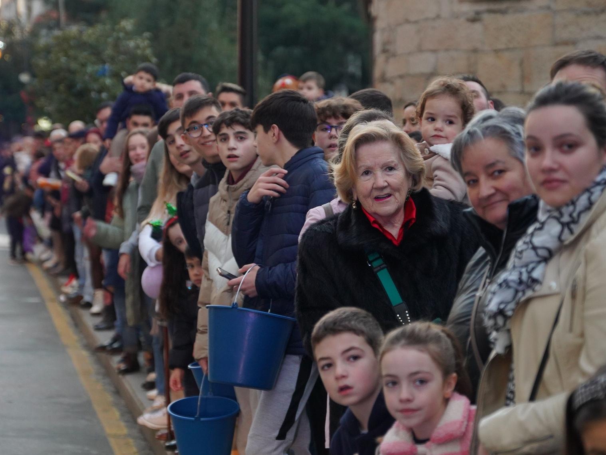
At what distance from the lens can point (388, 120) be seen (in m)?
4.28

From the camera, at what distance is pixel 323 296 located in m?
3.98

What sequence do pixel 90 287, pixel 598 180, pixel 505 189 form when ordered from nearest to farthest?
pixel 598 180
pixel 505 189
pixel 90 287

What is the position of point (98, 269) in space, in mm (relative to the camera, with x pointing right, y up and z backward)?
(-2370, -488, -11897)

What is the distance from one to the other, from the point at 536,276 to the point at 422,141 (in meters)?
2.60

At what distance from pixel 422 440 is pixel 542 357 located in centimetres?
65

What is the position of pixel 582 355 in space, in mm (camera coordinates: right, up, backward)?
(696, -318, -2534)

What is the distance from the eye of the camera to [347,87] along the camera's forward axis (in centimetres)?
3654

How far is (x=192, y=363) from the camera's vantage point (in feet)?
20.0

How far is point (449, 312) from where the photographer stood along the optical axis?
385cm

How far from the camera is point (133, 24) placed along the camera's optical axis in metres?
21.6

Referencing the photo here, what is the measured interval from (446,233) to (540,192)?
1245 millimetres

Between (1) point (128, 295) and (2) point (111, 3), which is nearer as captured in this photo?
(1) point (128, 295)

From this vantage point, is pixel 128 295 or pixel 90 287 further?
pixel 90 287

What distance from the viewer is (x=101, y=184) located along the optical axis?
35.4ft

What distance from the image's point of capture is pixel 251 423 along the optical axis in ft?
17.2

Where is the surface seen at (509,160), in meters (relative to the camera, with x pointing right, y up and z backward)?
(0.65, 0.21, -3.22)

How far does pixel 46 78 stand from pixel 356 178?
16.0 metres

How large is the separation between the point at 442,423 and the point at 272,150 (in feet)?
7.25

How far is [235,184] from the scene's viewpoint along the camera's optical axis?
5455 millimetres

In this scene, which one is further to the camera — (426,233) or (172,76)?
(172,76)

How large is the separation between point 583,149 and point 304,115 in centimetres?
248

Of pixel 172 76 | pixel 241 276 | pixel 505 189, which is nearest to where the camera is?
pixel 505 189
